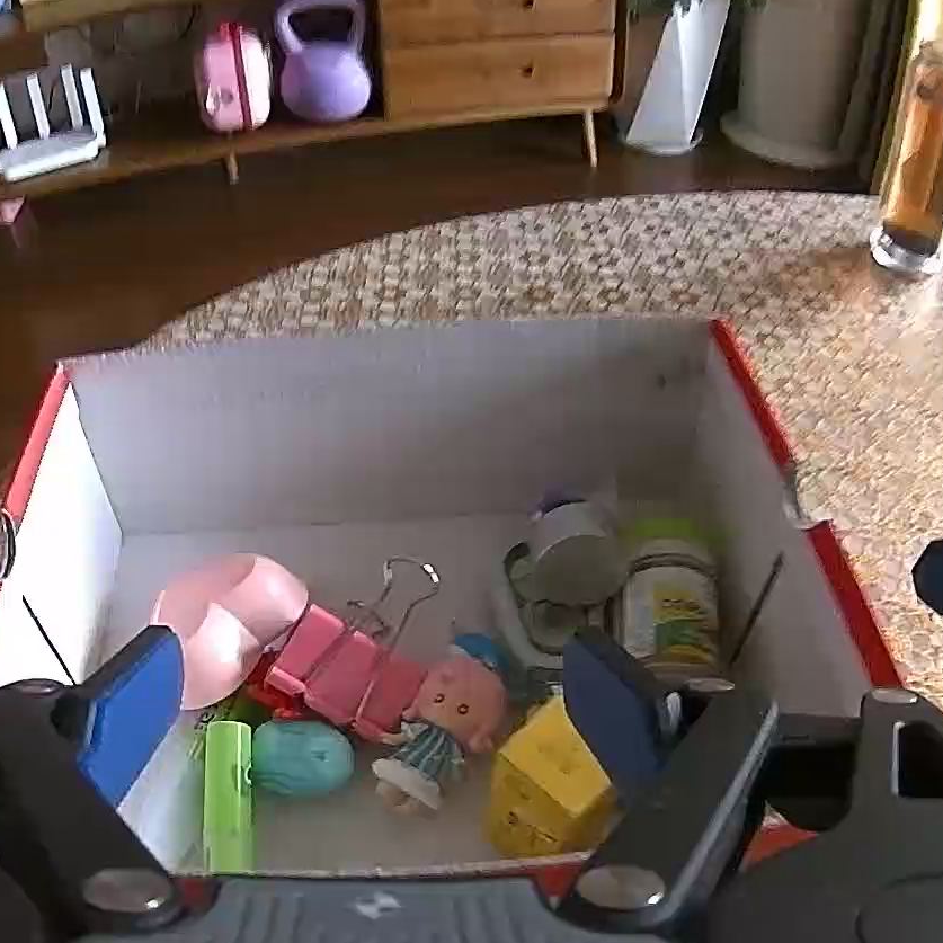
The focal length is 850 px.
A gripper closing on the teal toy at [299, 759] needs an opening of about 0.037 m.
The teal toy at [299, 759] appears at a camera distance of 0.291 m.
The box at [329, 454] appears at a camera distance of 0.373 m.
